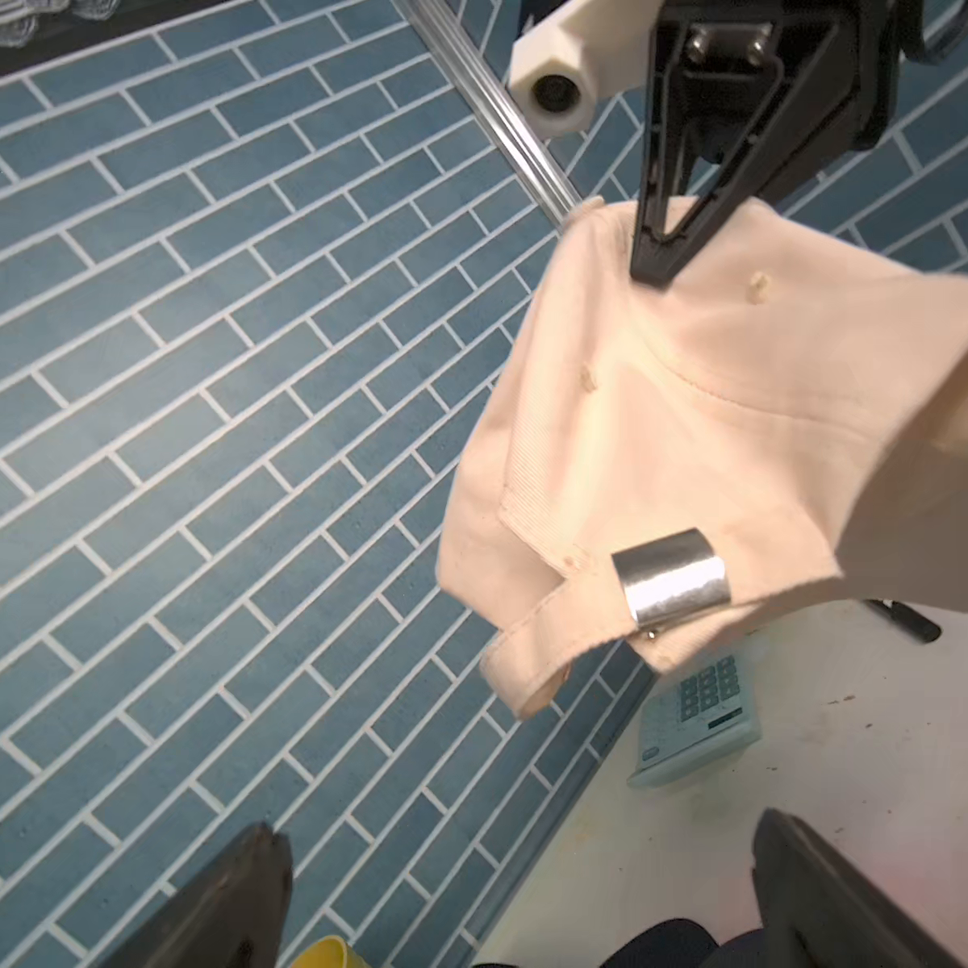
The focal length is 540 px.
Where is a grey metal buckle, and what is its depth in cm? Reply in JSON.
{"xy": [690, 562], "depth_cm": 13.9}
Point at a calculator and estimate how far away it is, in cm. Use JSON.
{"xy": [701, 717], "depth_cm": 50.0}
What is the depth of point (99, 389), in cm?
48.9
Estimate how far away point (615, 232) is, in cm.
19.7
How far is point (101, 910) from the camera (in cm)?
42.8
